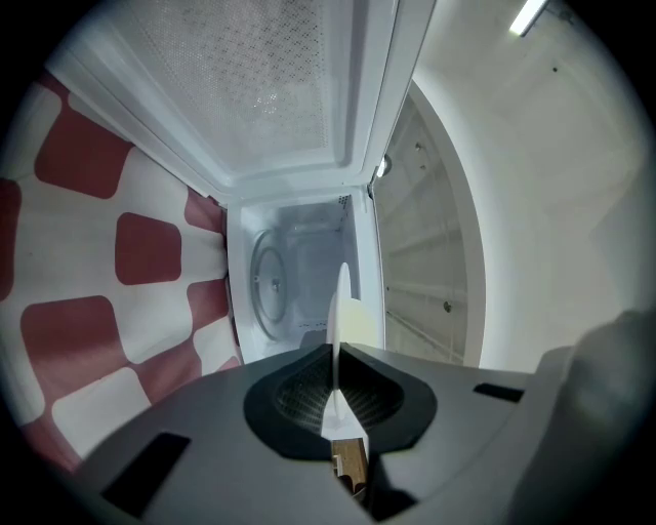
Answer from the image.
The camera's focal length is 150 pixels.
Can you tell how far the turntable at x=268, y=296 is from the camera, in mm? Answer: The turntable at x=268, y=296 sits 288 millimeters from the camera.
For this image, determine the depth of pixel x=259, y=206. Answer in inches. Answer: The estimated depth of pixel x=259, y=206 from the camera is 9.0 inches.
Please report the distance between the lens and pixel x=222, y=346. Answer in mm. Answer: Seen from the camera, pixel x=222, y=346 lies at a depth of 202 millimeters.
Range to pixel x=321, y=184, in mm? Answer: From where the picture was taken, pixel x=321, y=184 is about 198 millimeters away.
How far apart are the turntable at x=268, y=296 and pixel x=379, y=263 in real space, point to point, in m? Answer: Taking depth into account, the turntable at x=268, y=296 and pixel x=379, y=263 are 0.215 meters apart.
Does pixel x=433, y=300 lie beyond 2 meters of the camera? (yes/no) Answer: Yes
